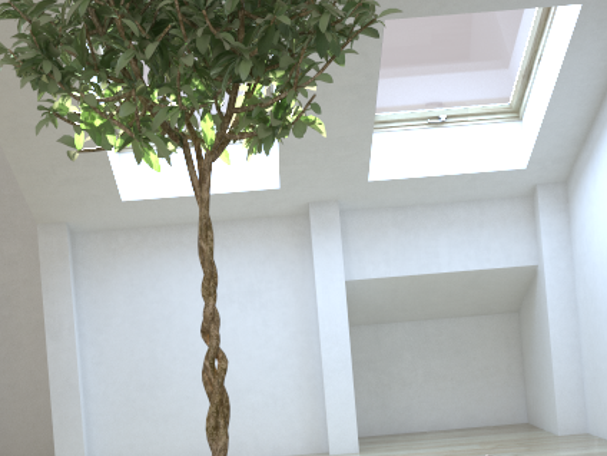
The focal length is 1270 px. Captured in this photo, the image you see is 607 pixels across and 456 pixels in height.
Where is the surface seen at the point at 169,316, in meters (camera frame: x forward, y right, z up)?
(8.75, -0.93, -0.61)

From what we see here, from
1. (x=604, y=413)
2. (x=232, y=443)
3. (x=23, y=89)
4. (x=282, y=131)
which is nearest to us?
(x=282, y=131)

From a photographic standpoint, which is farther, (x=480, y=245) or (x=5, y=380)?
(x=5, y=380)

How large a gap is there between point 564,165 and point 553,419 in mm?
1745

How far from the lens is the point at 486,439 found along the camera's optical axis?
8743 millimetres

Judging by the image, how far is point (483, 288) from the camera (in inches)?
361

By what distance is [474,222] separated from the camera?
8.87m

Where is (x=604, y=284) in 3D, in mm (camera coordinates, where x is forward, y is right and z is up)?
(7983, 1886, -357)

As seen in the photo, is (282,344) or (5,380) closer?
(282,344)

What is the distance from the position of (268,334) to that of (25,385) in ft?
6.77

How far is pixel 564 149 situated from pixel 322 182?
1585mm

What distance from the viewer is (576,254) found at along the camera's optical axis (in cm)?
861

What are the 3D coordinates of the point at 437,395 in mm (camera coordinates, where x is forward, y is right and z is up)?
(9614, 1015, -1268)

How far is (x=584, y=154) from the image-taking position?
824 cm

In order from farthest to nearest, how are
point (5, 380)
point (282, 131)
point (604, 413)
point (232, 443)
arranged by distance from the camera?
point (5, 380), point (232, 443), point (604, 413), point (282, 131)

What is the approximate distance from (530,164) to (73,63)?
5.95 metres

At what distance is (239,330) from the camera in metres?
8.77

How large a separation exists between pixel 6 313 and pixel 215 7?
7341 millimetres

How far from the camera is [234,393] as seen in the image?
344 inches

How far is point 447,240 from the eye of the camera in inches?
348

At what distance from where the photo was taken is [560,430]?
8.62 meters

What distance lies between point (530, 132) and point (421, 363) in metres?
2.20

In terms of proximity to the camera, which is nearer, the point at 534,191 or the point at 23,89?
the point at 23,89
